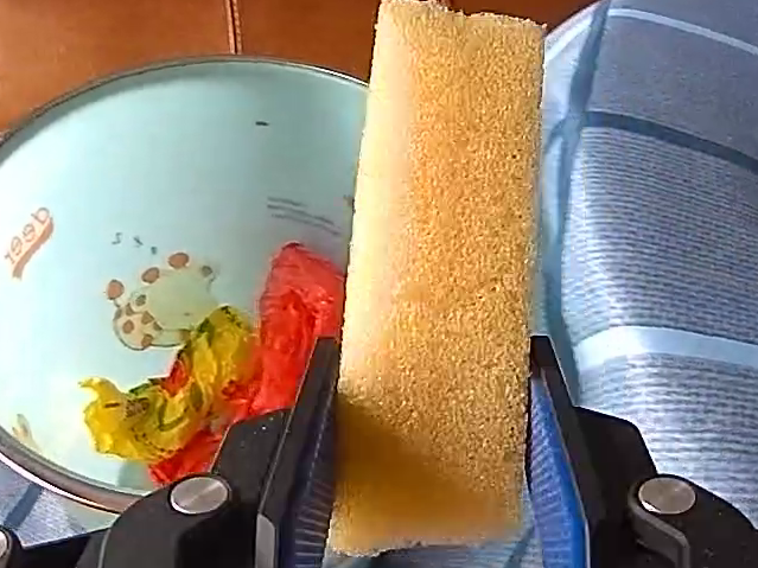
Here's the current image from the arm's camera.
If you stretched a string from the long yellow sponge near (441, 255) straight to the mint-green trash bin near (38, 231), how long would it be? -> 0.261 meters.
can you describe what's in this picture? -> a gripper is holding up a yellowish block next to a pale blue-green round container with crumpled red and yellow plastic in it, with blue striped fabric on the right and a brown surface behind.
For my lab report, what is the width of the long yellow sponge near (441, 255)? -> 0.029 meters.
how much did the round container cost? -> there's no way to tell its price from the photo.
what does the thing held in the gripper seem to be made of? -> it looks like porous foam.
